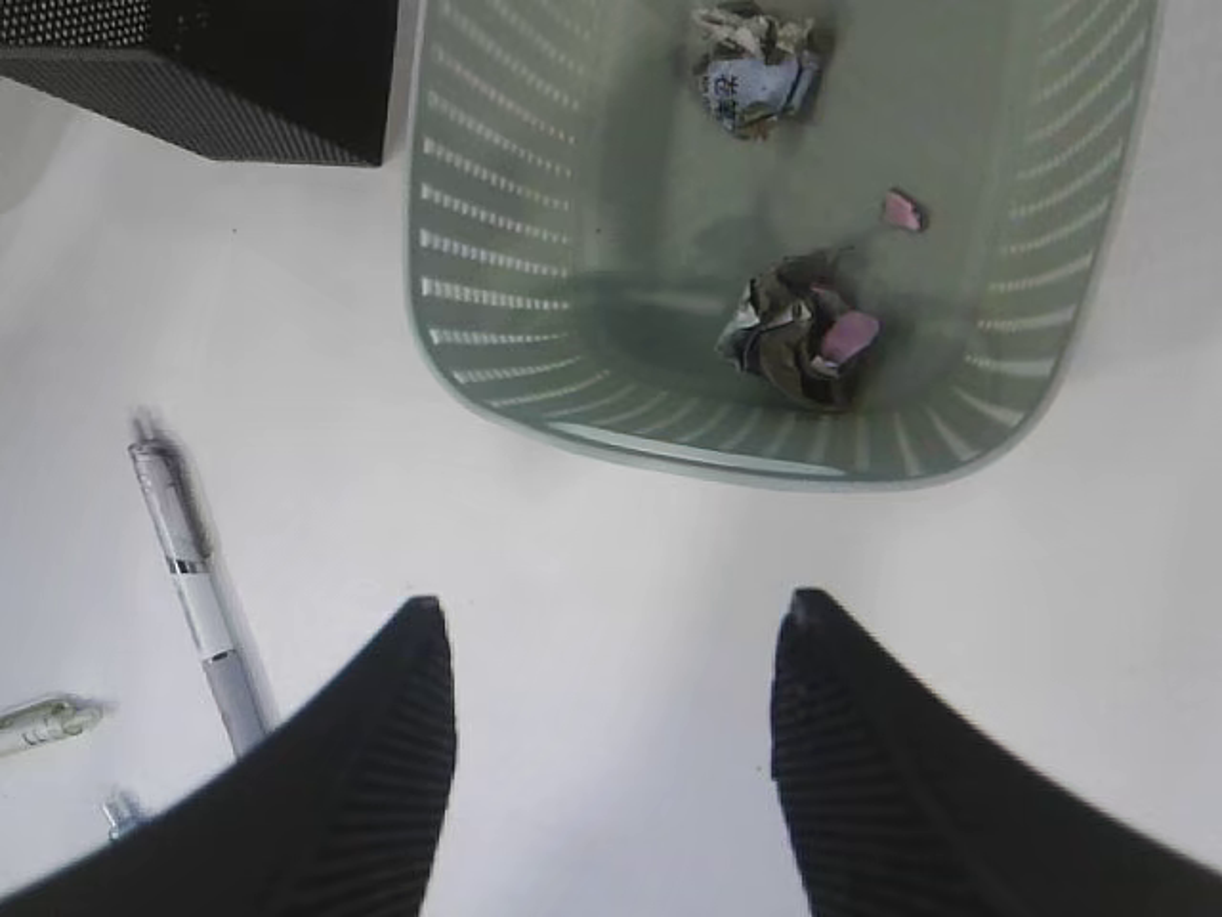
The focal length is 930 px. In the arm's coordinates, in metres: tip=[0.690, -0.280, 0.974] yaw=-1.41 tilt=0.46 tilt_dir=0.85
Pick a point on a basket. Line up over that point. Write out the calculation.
Basket: at (764, 449)
Spot straight below the gripper: (764, 461)
Offset right in the picture ≈ 0.008 m
Offset up in the picture ≈ 0.011 m
Picture right, in the arm's axes = (cos(yaw), sin(yaw)) = (cos(-1.41), sin(-1.41)) = (0.160, -0.987)
Picture up, in the arm's axes = (-sin(yaw), cos(yaw)) = (0.987, 0.160)
Move = offset right * picture right + offset up * picture up = 0.008 * (0.160, -0.987) + 0.011 * (0.987, 0.160) = (0.012, -0.006) m
New position = tip + move = (0.690, -0.280) + (0.012, -0.006) = (0.702, -0.286) m
Distance to move = sqrt(0.012^2 + (-0.006)^2) = 0.013 m
Lined up to begin with (within 0.02 m)? 0.013 < 0.02, so yes
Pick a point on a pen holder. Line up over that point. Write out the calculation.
Pen holder: at (210, 65)
Spot straight below the gripper: (764, 461)
Offset right in the picture ≈ -0.133 m
Offset up in the picture ≈ 0.108 m
Picture right, in the arm's axes = (cos(yaw), sin(yaw)) = (cos(-1.41), sin(-1.41)) = (0.160, -0.987)
Picture up, in the arm's axes = (-sin(yaw), cos(yaw)) = (0.987, 0.160)
Move = offset right * picture right + offset up * picture up = -0.133 * (0.160, -0.987) + 0.108 * (0.987, 0.160) = (0.085, 0.149) m
New position = tip + move = (0.690, -0.280) + (0.085, 0.149) = (0.775, -0.131) m
Distance to move = sqrt(0.085^2 + 0.149^2) = 0.172 m
Lined up to begin with (within 0.02 m)? 0.172 >= 0.02, so no
